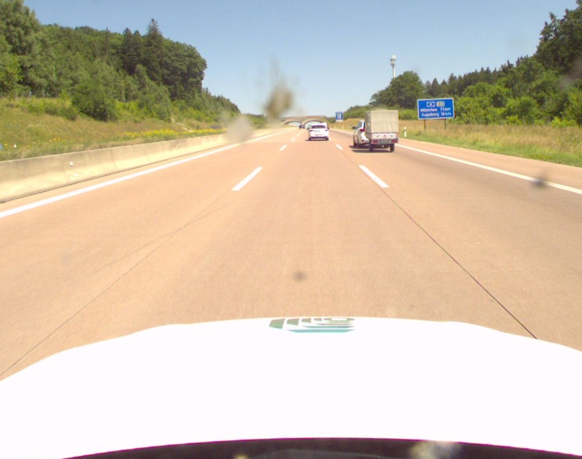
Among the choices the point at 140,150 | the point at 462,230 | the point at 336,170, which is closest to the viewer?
the point at 462,230

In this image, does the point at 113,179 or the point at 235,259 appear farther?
the point at 113,179

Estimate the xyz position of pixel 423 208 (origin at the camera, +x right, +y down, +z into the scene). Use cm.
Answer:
(231, -38, 917)

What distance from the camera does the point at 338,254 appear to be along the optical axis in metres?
6.22

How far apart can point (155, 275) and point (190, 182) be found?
8570 mm

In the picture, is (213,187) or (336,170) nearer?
(213,187)

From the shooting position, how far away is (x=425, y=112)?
49956mm

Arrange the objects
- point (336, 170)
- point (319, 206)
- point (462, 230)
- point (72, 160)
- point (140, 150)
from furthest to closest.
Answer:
point (140, 150)
point (336, 170)
point (72, 160)
point (319, 206)
point (462, 230)

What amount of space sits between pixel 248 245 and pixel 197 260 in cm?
82

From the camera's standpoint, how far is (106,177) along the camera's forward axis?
1592 cm

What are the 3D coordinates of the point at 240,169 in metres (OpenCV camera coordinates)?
(-1.68, -2.01, 17.65)

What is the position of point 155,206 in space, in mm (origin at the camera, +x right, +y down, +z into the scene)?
(-2536, -471, 10134)

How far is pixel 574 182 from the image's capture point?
12.3m

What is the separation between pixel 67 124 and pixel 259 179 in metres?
64.7

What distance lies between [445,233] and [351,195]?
3936 millimetres

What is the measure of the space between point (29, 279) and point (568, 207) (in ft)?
26.7

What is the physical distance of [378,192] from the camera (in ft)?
37.2

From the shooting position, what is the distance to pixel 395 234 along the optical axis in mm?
7226

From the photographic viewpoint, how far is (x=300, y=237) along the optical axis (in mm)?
7211

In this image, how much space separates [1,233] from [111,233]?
1.69 metres

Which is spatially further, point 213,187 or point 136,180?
point 136,180

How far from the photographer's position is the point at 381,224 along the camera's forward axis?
7954 millimetres

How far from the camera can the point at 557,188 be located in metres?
11.3
